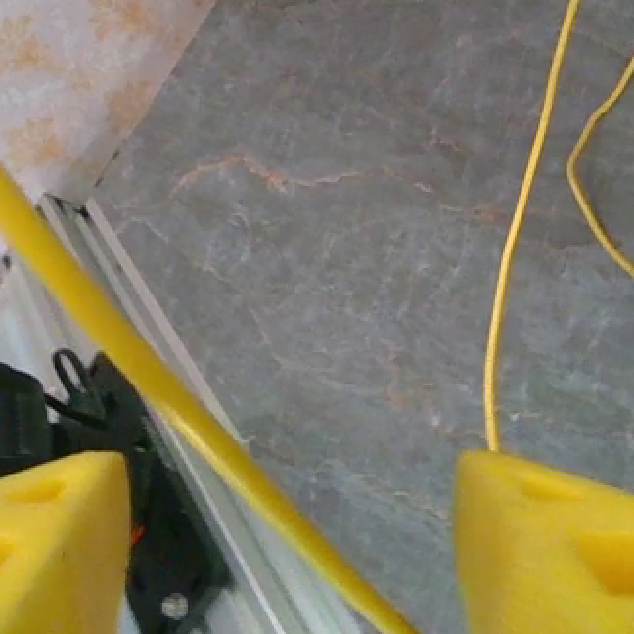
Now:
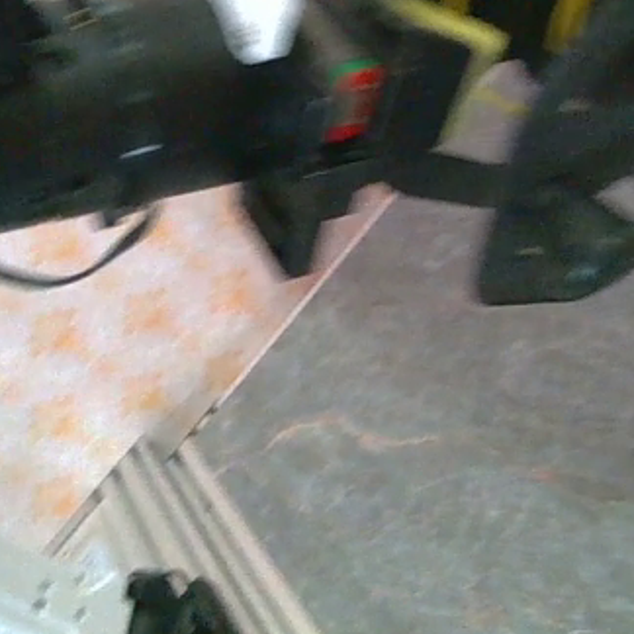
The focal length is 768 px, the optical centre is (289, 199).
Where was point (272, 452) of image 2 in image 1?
[175, 202]
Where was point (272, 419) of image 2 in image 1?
[174, 162]
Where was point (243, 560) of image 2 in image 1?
[148, 329]
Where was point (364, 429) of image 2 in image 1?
[274, 167]
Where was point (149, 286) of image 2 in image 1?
[7, 14]
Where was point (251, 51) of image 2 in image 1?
out of view
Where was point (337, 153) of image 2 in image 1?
moved
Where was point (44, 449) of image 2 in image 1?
out of view
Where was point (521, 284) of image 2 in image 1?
moved
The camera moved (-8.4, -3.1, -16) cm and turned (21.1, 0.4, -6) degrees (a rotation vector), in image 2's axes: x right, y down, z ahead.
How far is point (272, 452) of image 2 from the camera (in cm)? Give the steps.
In image 1: (175, 202)
Lens distortion: small
With the camera's turn undone = (175, 202) rotated by (-21.1, -0.4, 6) degrees = (146, 485)
Shift in x = 146 - 272 = -126 px
Pixels from centre = 146 - 289 = -143 px
Depth = (focal length * move right - pixels from centre * move ahead) / shift = (768 * (-8.4) - (-143) * (-16)) / (-126) = (-6451.2 - 2288) / (-126) = -8739.2 / (-126) = 69.4 cm
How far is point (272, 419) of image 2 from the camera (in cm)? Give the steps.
In image 1: (174, 162)
Lens distortion: small
With the camera's turn undone = (174, 162) rotated by (-21.1, -0.4, 6) degrees = (152, 440)
Shift in x = 152 - 272 = -120 px
Pixels from centre = 152 - 289 = -137 px
Depth = (focal length * move right - pixels from centre * move ahead) / shift = (768 * (-8.4) - (-137) * (-16)) / (-120) = (-6451.2 - 2192) / (-120) = -8643.2 / (-120) = 72.0 cm
